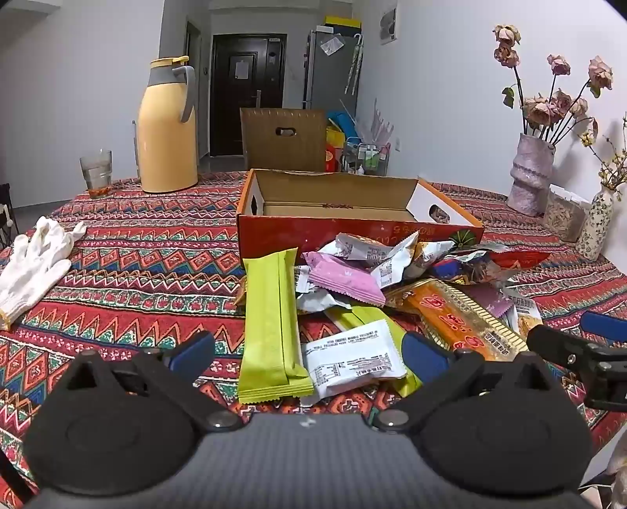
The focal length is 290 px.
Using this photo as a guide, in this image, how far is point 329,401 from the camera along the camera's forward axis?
20.2 centimetres

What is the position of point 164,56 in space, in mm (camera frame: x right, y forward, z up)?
(-1400, 2059, 1998)

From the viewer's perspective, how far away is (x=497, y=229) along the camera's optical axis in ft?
1.82

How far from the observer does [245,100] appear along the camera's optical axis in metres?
4.17

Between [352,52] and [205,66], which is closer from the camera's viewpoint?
[352,52]

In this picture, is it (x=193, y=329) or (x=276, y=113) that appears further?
(x=276, y=113)

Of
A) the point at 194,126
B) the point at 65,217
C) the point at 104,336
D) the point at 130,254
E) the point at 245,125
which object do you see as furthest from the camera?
the point at 245,125

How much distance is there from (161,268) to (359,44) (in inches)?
126.96

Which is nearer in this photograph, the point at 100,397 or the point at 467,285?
the point at 100,397

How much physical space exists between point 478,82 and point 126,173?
2.98 meters

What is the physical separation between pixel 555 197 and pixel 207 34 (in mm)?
4855

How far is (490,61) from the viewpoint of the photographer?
862 millimetres

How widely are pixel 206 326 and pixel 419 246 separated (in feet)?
0.78

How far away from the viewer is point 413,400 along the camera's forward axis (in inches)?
2.52

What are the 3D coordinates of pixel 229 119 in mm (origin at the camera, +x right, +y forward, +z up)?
(-1302, 4284, 2347)

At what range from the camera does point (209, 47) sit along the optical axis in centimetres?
352.4

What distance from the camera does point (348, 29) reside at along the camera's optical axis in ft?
7.97

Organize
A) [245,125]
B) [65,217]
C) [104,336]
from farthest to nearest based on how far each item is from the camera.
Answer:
[245,125] → [65,217] → [104,336]

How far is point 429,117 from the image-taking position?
1.48 meters

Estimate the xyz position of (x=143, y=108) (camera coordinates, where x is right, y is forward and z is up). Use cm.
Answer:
(-36.1, 49.8, 33.5)

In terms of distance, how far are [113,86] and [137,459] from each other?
3.15 metres

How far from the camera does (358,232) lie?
1.095ft
